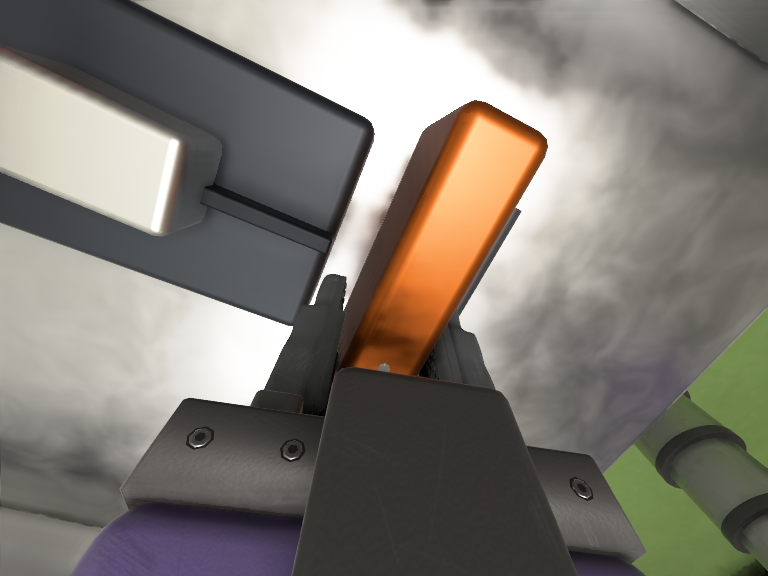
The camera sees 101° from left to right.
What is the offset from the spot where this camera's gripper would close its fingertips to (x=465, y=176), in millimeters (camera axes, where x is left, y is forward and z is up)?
(-24, -65, 43)

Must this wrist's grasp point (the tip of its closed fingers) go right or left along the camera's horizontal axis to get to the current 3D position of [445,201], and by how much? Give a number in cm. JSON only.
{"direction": "right", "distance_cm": 1.8}

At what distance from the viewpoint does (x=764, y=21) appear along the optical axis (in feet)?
0.56

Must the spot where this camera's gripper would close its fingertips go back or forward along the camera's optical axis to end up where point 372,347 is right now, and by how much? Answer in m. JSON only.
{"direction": "back", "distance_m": 0.043}

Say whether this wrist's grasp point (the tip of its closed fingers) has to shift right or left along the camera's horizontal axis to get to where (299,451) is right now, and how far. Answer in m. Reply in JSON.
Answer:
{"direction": "left", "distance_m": 0.017}

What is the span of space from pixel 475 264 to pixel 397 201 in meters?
0.06

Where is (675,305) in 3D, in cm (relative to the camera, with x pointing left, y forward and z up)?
(-24.4, 26.4, -1.5)

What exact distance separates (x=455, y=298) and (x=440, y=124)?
2.47 inches

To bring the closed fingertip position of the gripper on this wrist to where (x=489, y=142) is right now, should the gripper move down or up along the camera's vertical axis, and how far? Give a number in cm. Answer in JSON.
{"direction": "up", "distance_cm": 5.1}

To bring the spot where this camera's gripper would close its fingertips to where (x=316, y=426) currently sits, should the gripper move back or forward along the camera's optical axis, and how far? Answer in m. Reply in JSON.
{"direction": "back", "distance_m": 0.090}

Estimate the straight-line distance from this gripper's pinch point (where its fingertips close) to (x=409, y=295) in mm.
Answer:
52

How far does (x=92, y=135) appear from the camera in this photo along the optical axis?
5.08 inches

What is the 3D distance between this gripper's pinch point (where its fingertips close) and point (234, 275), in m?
0.10

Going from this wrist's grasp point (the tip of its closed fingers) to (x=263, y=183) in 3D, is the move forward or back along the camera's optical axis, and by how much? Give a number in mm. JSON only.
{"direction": "forward", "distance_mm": 19}

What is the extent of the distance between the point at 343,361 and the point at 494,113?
0.10m

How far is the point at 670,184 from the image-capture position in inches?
8.91

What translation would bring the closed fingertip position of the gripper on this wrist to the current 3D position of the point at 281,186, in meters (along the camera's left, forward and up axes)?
(0.058, 0.020, 0.067)

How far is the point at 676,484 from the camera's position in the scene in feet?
1.91

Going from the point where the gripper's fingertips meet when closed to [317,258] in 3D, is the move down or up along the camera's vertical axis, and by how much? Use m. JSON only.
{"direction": "up", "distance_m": 0.028}

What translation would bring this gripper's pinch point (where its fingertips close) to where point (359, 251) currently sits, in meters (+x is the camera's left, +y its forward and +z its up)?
(0.019, 0.082, 0.037)
